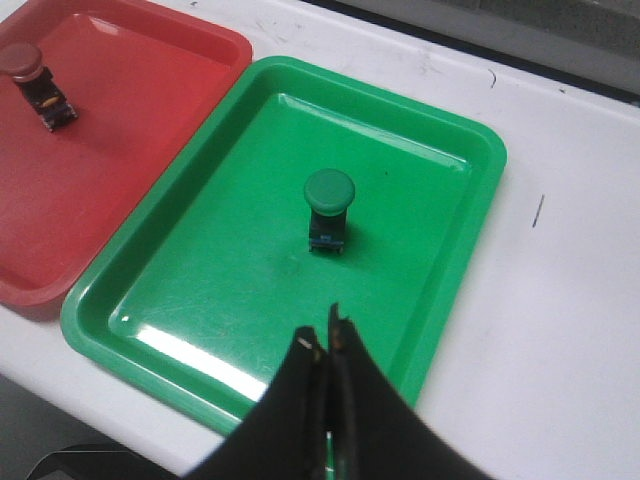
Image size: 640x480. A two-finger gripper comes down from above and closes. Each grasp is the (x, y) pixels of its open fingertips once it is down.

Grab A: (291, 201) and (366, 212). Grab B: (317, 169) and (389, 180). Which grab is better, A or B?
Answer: A

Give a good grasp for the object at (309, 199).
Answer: [[290, 207], [365, 214]]

